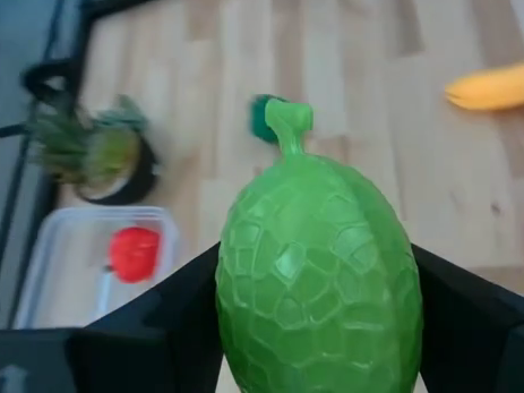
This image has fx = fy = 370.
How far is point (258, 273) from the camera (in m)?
0.07
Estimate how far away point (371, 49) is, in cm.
41.0
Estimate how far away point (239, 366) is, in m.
0.08
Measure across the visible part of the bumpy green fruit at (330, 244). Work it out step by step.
Real size: about 4.3 cm
Opposite edges: (221, 244), (411, 244)
Size in the image = 411 - 221 = 190 px
